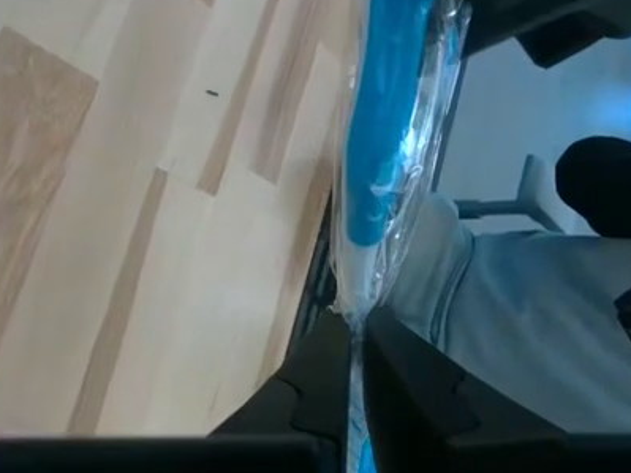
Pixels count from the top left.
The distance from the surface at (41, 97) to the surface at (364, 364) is 8.4 inches.
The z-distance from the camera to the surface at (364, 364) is 3.6 inches.
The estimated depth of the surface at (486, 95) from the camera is 96.4 inches.
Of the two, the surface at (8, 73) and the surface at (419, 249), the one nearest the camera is the surface at (8, 73).
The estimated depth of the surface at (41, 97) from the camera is 9.1 inches.
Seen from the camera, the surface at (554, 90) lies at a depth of 121.8 inches.
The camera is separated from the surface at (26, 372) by 9.2 inches.
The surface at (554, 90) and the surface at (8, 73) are 132.7 inches apart.
